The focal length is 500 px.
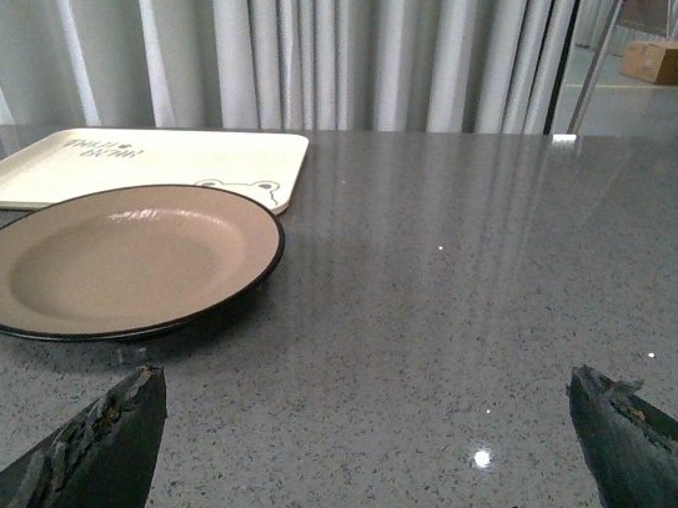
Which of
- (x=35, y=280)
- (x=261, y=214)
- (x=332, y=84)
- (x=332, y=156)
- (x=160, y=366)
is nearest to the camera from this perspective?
(x=160, y=366)

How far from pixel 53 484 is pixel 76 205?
1.335 feet

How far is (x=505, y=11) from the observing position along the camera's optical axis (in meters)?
0.716

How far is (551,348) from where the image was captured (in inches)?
13.32

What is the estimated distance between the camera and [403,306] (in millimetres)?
379

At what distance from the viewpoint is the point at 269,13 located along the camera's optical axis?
699 millimetres

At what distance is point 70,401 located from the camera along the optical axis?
282 mm

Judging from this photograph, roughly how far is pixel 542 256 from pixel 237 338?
28.3 cm

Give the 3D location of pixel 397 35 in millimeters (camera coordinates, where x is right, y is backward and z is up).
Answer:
(84, -732, 317)

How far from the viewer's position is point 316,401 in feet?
0.948

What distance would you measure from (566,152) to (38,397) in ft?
2.310

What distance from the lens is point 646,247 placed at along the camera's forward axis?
1.551 ft

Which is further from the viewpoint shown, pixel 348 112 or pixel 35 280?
pixel 348 112

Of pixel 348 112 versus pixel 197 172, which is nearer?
pixel 197 172

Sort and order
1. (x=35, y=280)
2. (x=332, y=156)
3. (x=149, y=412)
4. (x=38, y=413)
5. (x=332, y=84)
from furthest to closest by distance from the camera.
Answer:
(x=332, y=84) > (x=332, y=156) > (x=35, y=280) > (x=38, y=413) > (x=149, y=412)

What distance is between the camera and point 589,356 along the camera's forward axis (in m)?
0.333

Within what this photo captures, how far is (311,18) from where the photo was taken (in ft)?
2.331

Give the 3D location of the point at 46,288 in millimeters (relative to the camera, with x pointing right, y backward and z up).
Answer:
(-208, -341, -25)

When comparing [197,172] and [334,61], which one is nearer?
[197,172]

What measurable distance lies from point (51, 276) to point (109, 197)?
102mm

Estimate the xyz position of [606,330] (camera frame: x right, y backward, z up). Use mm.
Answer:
(189, -358, -54)

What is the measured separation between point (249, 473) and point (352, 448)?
55 millimetres
